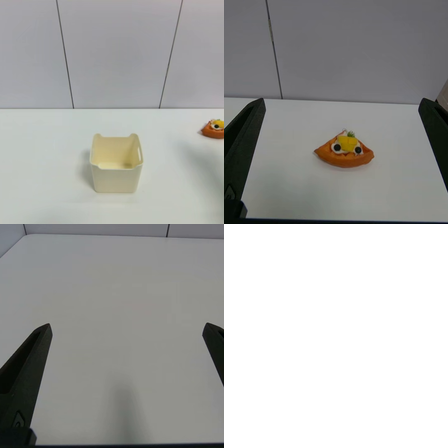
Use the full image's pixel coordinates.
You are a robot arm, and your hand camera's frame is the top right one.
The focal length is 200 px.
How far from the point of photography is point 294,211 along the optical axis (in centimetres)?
32.6

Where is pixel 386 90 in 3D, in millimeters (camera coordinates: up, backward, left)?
(54, -523, -127)

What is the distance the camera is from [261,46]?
0.43 m

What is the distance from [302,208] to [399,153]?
0.746 ft

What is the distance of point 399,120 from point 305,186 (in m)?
0.28

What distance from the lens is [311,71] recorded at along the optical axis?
47.4 centimetres

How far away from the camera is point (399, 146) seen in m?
0.45

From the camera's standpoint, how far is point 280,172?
0.38 m

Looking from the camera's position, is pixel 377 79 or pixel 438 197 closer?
pixel 438 197

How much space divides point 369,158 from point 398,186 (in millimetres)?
72

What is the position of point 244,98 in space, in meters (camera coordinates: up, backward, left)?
(0.037, -0.527, 0.247)

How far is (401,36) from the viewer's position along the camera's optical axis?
0.42 m

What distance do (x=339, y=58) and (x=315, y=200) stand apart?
29.6 centimetres

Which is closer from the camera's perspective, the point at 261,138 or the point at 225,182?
the point at 225,182

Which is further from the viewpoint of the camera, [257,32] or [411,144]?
[411,144]

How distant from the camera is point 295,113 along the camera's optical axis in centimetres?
50.0

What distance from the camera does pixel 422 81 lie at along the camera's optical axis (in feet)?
1.65
